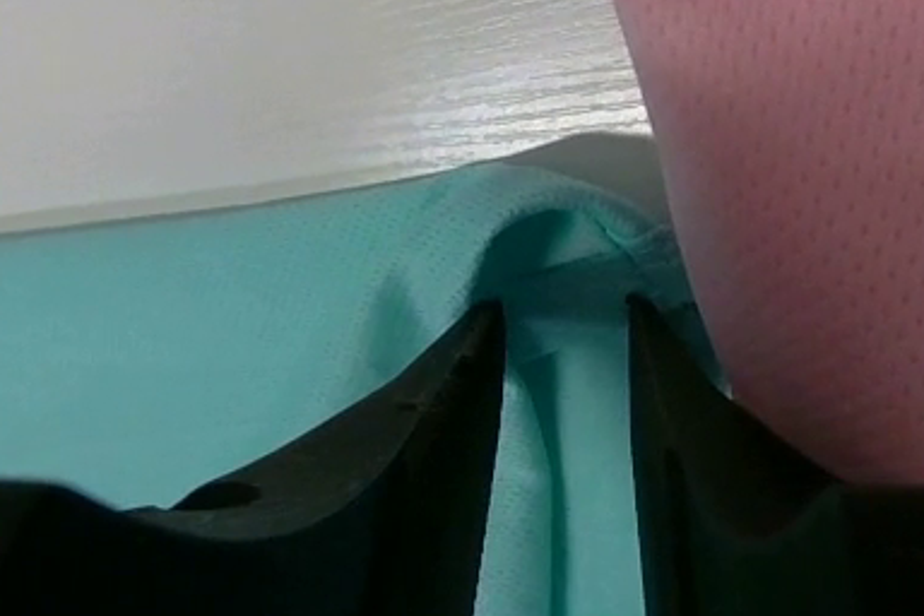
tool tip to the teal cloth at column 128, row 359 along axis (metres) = 0.024
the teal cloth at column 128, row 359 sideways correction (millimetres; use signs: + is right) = -98
